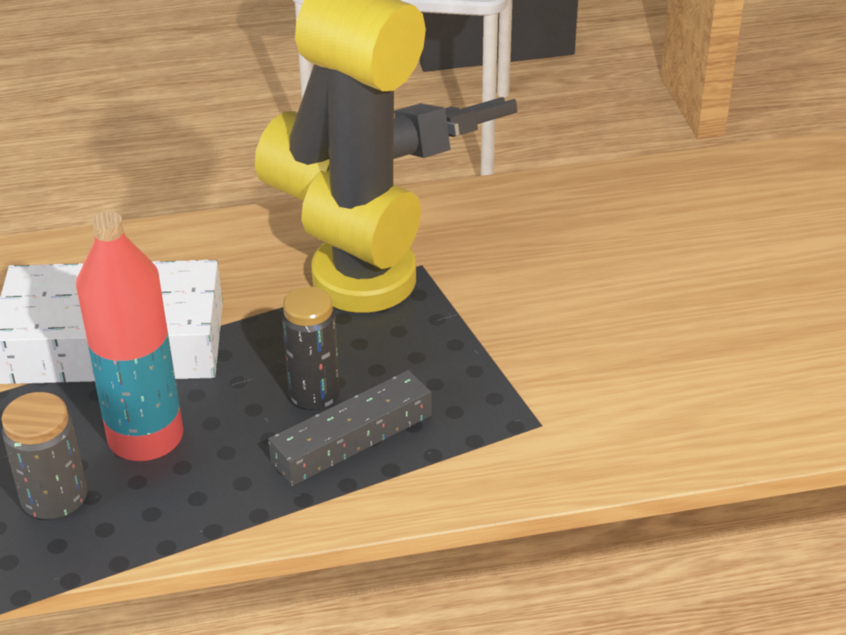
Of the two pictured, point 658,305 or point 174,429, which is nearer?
point 174,429

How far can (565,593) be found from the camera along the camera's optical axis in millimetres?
2487

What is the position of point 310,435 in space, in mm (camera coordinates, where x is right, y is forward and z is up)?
(-126, 1732, -133)

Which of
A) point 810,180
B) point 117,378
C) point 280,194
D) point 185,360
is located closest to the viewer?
point 117,378

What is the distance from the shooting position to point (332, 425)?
174.4cm

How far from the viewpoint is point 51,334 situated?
5.972 feet

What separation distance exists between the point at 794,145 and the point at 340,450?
888 millimetres

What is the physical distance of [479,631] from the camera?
243.0cm

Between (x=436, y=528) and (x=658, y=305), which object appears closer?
(x=436, y=528)

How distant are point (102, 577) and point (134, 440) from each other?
17.4cm

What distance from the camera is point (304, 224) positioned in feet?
6.329

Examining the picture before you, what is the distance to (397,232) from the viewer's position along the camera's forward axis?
1910 millimetres

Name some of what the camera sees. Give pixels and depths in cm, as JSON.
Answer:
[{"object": "bottle", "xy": [129, 344], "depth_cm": 164.6}, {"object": "jar", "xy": [311, 348], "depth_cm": 175.0}]

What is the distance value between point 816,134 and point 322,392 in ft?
2.944

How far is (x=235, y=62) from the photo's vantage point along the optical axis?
3.726 m

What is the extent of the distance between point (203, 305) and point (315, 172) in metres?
0.222

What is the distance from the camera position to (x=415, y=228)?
76.46 inches

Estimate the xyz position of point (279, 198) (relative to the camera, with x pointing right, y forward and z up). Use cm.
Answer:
(-30.8, 330.5, 25.5)
